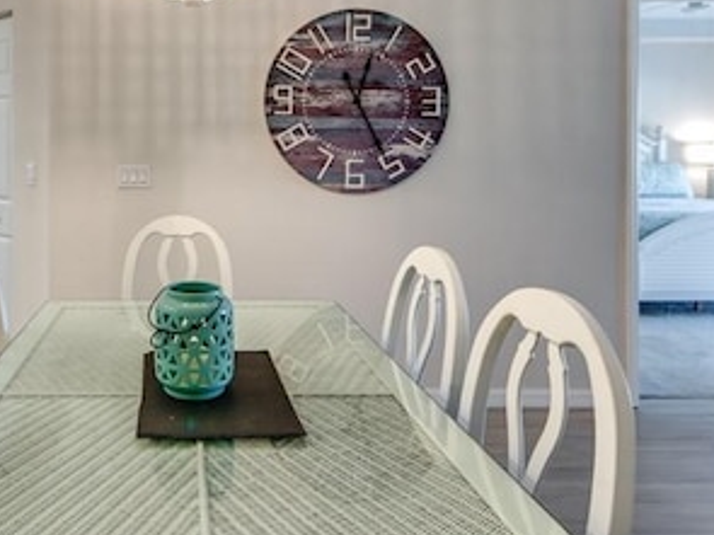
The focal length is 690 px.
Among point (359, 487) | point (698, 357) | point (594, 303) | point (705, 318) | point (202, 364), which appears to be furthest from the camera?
point (705, 318)

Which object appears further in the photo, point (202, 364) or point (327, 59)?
point (327, 59)

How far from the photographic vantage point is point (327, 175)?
319 centimetres

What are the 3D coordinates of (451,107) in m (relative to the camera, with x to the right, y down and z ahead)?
(0.42, -0.75, 3.26)

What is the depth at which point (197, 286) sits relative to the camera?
4.67 ft

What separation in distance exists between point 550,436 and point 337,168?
7.03ft

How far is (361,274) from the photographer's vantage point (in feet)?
10.9

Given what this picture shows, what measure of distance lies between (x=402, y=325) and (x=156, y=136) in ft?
4.74

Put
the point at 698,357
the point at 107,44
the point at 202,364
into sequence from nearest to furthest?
the point at 202,364 → the point at 107,44 → the point at 698,357

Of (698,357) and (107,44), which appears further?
(698,357)

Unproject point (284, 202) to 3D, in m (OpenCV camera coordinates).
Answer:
(-0.35, -0.31, 3.19)

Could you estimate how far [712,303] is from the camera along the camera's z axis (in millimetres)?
5987

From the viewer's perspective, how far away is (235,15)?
3.01 m

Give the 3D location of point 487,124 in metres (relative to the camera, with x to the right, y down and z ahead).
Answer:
(0.59, -0.68, 3.32)

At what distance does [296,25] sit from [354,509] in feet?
8.23

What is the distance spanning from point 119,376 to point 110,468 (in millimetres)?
462

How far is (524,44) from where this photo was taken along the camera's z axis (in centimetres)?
330

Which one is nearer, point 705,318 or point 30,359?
point 30,359

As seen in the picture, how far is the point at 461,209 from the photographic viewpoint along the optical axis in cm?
335

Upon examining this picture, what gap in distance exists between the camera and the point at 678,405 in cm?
378

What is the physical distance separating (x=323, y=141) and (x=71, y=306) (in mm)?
1467

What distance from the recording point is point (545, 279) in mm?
3484

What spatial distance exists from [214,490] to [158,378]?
0.43 m
